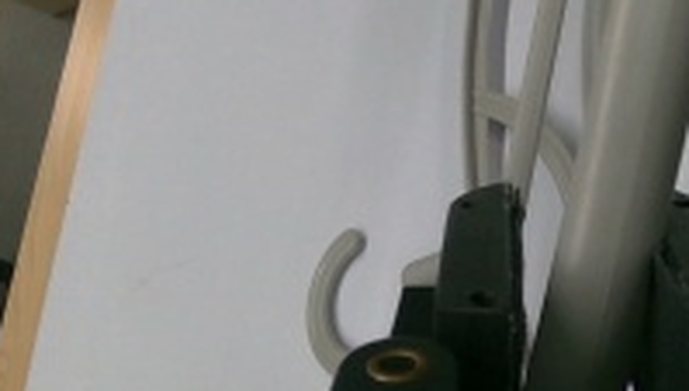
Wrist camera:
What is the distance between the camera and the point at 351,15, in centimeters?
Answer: 35.5 cm.
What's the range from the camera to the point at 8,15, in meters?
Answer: 2.285 m.
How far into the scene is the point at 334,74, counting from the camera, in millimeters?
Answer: 352 mm.
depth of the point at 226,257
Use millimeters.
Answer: 373 mm.
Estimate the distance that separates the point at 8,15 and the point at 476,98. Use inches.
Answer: 89.3 in.
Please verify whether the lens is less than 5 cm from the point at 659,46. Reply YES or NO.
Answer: NO.
